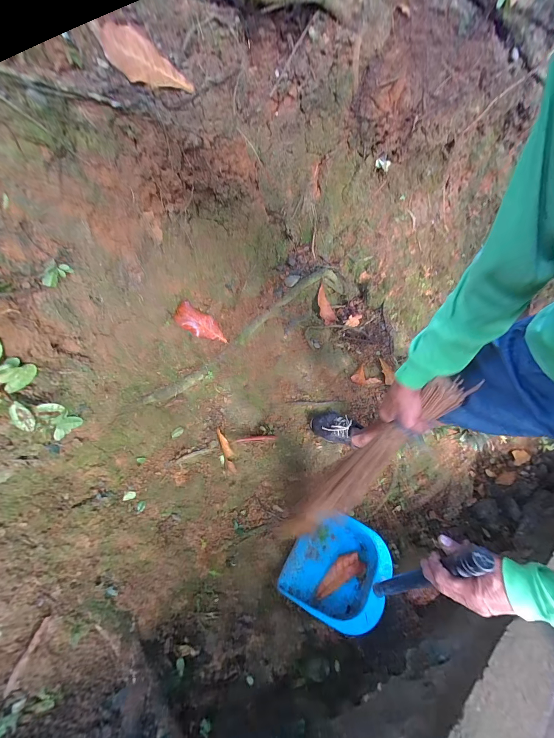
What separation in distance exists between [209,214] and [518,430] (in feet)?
3.430

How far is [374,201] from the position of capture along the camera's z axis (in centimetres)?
138.3

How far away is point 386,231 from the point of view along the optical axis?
1480mm

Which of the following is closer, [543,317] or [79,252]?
[543,317]

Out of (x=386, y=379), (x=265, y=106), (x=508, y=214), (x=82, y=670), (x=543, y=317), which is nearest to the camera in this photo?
(x=508, y=214)

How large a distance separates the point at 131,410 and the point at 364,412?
86.6 cm

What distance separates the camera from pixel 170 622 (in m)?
0.787

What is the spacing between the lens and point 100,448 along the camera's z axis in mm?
767

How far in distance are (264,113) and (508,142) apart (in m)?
1.296

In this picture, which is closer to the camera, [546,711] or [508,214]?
[508,214]

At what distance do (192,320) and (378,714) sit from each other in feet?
3.601

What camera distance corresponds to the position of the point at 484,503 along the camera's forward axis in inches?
59.83

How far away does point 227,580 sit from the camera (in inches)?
33.97

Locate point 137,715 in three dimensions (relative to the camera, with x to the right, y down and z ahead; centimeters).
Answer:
(-31.2, 77.7, 63.2)

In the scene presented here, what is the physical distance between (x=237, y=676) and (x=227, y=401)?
76.6cm

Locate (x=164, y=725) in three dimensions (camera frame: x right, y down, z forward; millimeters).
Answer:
(-252, 803, 633)

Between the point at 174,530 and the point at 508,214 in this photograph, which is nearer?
the point at 508,214

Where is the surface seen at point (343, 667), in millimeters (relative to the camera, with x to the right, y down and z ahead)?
(184, 830, 783)

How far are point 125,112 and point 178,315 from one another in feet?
1.648

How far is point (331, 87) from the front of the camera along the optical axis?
1.067 meters

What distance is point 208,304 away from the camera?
104.7 cm

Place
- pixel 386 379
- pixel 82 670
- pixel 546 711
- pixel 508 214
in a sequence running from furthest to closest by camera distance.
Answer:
1. pixel 386 379
2. pixel 82 670
3. pixel 546 711
4. pixel 508 214

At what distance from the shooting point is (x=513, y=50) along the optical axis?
3.608ft
